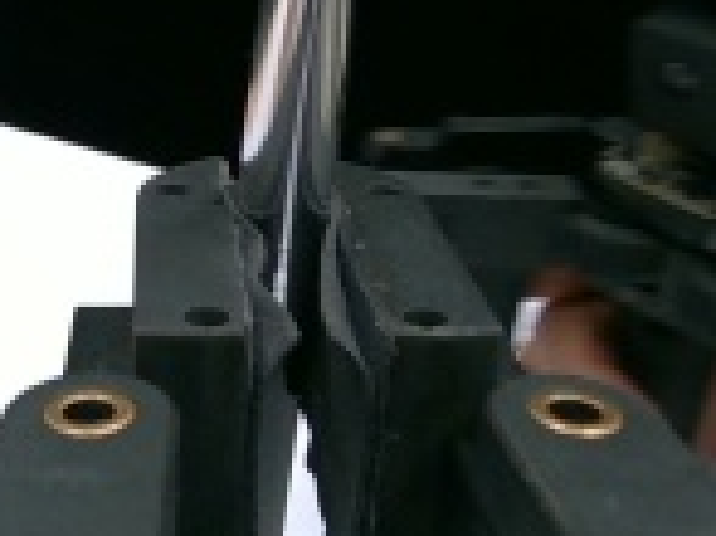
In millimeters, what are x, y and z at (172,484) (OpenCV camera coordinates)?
(-13, 15, 70)

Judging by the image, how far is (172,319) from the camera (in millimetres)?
85

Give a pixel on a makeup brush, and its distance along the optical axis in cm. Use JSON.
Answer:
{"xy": [294, 7], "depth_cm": 9.6}

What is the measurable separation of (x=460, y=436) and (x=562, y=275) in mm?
168

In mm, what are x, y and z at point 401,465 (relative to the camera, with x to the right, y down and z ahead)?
(3, 16, 87)

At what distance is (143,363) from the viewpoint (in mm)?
83

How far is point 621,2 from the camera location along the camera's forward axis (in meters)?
0.888

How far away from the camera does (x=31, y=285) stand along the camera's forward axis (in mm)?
453

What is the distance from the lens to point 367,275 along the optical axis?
0.093m

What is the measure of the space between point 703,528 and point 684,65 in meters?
0.181

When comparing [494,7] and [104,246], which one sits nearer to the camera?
[104,246]

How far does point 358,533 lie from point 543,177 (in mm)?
177

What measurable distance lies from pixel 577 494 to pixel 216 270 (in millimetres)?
37

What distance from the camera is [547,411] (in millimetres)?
81

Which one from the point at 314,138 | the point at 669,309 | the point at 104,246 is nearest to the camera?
the point at 314,138

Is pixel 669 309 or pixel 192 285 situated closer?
pixel 192 285

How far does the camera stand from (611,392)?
83 mm

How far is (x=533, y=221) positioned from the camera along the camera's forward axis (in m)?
0.244
